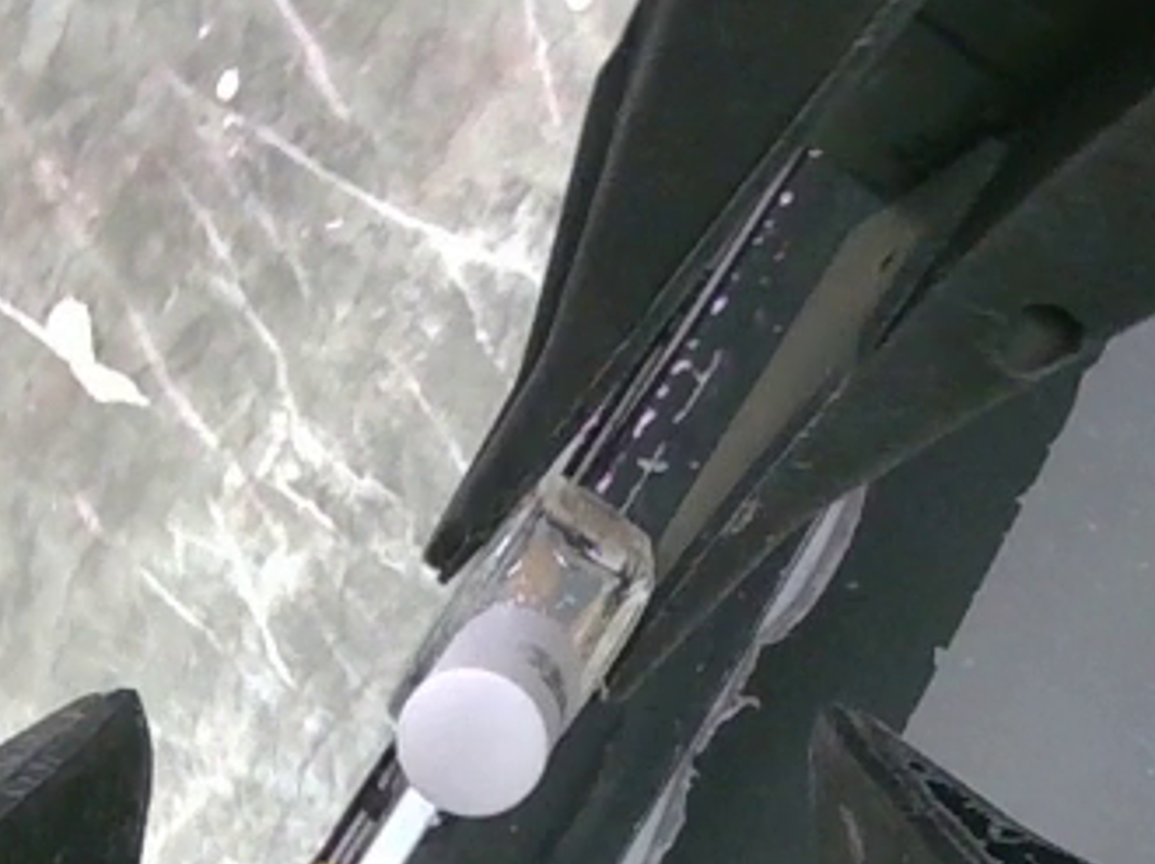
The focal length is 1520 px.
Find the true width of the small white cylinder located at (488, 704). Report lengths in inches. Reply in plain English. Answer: The small white cylinder located at (488, 704) is roughly 0.6 in across.
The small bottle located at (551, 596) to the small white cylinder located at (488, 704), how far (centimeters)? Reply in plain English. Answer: The small bottle located at (551, 596) and the small white cylinder located at (488, 704) are 2.2 cm apart.
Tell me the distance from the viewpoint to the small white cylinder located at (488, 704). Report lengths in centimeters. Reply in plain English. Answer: The small white cylinder located at (488, 704) appears at a camera distance of 14.9 cm.
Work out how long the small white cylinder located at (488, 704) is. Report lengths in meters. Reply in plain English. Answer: The longest measurement of the small white cylinder located at (488, 704) is around 0.023 m.
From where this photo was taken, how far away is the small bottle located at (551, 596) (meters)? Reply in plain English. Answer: The small bottle located at (551, 596) sits 0.168 m from the camera.
